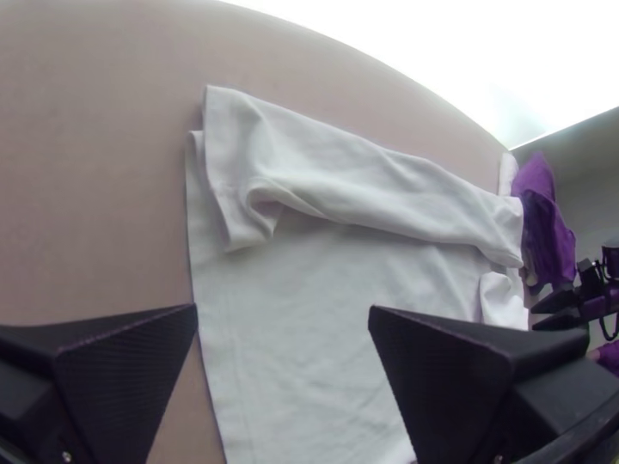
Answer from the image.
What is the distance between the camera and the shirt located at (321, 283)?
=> 249 mm
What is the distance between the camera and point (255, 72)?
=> 266 mm
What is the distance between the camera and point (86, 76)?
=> 170 mm
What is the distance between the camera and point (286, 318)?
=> 224 mm
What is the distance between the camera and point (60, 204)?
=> 149 mm
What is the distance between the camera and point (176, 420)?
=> 159 mm
